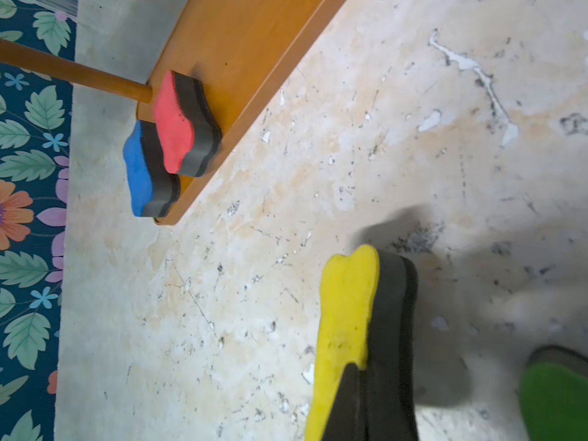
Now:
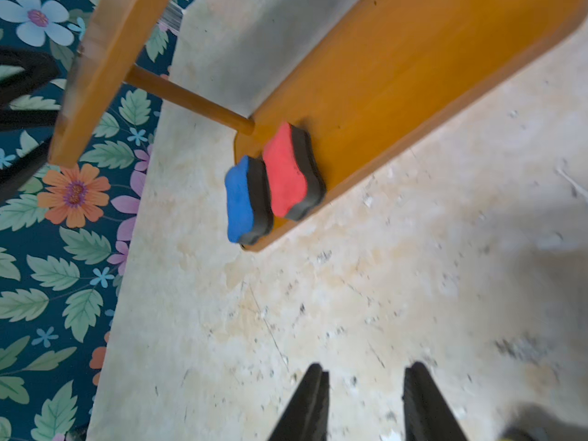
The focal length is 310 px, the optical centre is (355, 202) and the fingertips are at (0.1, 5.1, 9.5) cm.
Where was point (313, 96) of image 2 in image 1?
[199, 40]
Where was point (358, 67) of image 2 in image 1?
out of view
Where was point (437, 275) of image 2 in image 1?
[334, 192]
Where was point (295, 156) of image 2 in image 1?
[179, 103]
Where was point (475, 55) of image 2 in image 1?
out of view
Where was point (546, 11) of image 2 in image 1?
out of view
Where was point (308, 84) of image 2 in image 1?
[195, 28]
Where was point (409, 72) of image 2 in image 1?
out of view
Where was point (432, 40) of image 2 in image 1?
out of view
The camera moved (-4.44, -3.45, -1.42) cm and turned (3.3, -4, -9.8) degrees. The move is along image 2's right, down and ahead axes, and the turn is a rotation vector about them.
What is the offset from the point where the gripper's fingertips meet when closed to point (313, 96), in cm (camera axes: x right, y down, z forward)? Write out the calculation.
Same point in image 1: (199, 40)
Lens distortion: small
Corrected for the turn = (199, 40) rotated by (-3.3, 4, 9.8) degrees = (255, 45)
Shift in x = 255 - 313 = -58 px
Pixels from centre = 255 - 355 = -100 px
Depth = (focal length * move right - pixels from centre * move ahead) / shift = (310 * (-4.44) - (-100) * (-1.42)) / (-58) = (-1376.4 - 142) / (-58) = -1518.4 / (-58) = 26.2 cm
Right of the camera: about -3.6 cm
Down from the camera: about -8.4 cm
Offset = (right, down, depth) - fingertips = (-3.6, -8.4, 26.2) - (0.1, 5.1, 9.5) = (-3.7, -13.5, 16.7) cm
Would closing now pinch that exact spot? no
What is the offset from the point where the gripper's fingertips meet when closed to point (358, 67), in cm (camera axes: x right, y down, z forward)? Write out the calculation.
Same point in image 1: out of view, so can't triangulate
Estimated depth: about 23.3 cm
Right of the camera: about 0.2 cm
Down from the camera: about -9.5 cm
Offset = (right, down, depth) - fingertips = (0.2, -9.5, 23.3) - (0.1, 5.1, 9.5) = (0.1, -14.6, 13.8) cm
Would closing now pinch that exact spot? no
